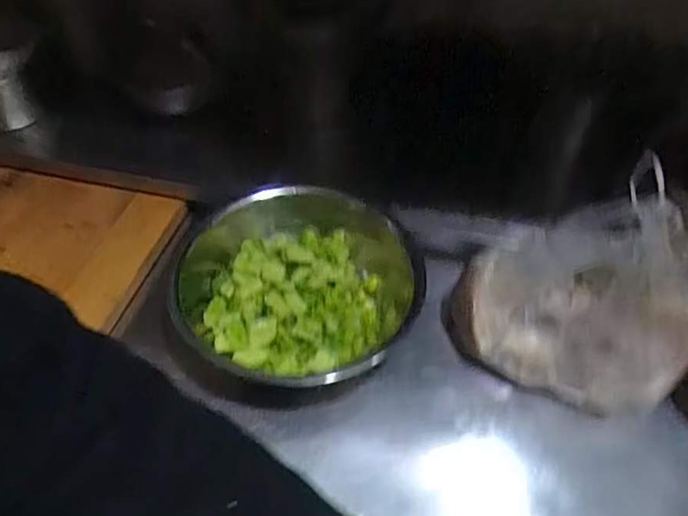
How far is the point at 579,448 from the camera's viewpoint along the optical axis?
565mm

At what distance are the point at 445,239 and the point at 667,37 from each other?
32.4 centimetres

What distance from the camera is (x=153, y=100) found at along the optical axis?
0.847 metres

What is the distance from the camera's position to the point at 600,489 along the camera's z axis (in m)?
0.550

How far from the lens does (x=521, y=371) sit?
1.906 feet

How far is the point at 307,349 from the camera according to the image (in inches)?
23.66

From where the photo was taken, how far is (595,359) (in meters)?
0.568

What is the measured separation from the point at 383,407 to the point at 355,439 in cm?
4.3

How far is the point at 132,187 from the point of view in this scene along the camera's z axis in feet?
2.468

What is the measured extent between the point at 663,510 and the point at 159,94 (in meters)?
0.756

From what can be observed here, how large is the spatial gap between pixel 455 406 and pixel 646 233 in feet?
0.750

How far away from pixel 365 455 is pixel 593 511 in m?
0.210

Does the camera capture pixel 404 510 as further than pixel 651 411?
No

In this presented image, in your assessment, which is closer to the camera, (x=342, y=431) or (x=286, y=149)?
(x=342, y=431)

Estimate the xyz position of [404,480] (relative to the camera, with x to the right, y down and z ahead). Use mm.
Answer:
(54, 202, 532)

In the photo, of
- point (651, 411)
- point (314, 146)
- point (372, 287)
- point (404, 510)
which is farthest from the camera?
point (314, 146)

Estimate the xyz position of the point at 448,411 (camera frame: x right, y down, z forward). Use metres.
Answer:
(0.099, 0.147, 0.566)

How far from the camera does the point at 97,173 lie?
0.778 metres

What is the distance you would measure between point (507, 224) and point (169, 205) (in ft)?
1.366

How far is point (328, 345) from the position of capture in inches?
23.47

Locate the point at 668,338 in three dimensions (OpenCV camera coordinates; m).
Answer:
(0.296, 0.075, 0.563)

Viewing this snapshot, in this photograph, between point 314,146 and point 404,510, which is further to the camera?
point 314,146

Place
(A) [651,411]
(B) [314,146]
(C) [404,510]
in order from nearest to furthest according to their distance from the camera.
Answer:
(C) [404,510], (A) [651,411], (B) [314,146]
